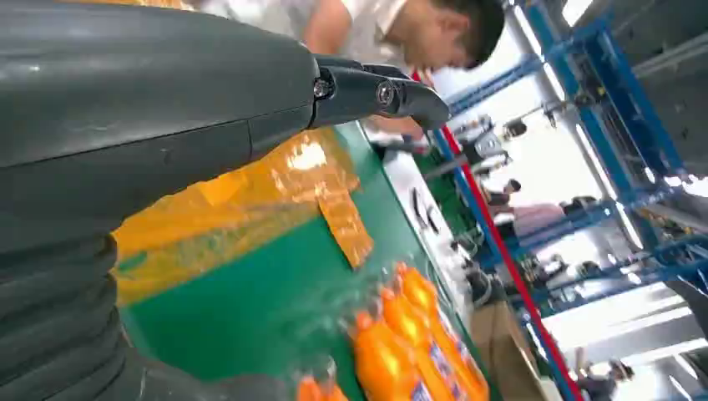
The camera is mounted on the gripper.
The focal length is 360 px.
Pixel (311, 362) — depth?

0.38 m

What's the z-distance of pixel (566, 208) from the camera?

2.58 m

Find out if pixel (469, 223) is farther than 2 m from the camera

yes

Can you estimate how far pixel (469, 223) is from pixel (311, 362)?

2.22 m

